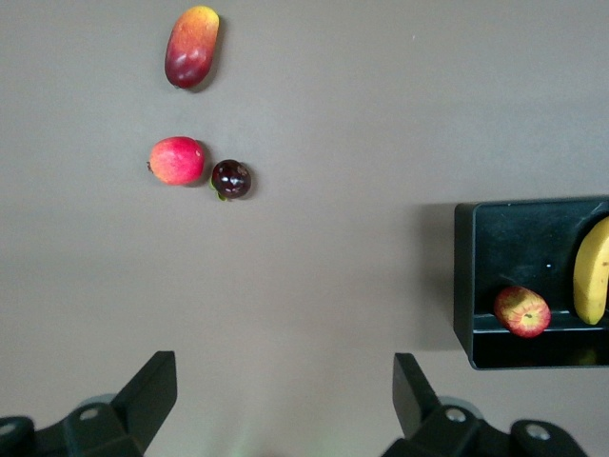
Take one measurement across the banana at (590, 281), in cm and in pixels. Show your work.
Real span ≈ 14.6 cm
Opposite edges: (590, 230), (590, 324)
Span in pixels = 324 - 230 = 94 px
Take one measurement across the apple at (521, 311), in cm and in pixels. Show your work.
Real span ≈ 6.6 cm
Opposite edges: (507, 328), (537, 294)
Span in pixels = √((537 - 507)² + (328 - 294)²) = 45 px
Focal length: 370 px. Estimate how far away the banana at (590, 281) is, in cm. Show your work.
Distance from the camera = focal length · real span / span in pixels = 370 · 14.6 / 94 = 57.5 cm
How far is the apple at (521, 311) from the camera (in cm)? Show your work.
Distance from the camera = focal length · real span / span in pixels = 370 · 6.6 / 45 = 54.3 cm
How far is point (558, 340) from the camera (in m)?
0.576
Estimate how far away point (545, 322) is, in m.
0.541
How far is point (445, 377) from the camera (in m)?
0.639
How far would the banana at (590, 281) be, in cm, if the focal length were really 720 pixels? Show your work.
Distance from the camera = focal length · real span / span in pixels = 720 · 14.6 / 94 = 111.8 cm
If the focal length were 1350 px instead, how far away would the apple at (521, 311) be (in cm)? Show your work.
Distance from the camera = focal length · real span / span in pixels = 1350 · 6.6 / 45 = 198.0 cm
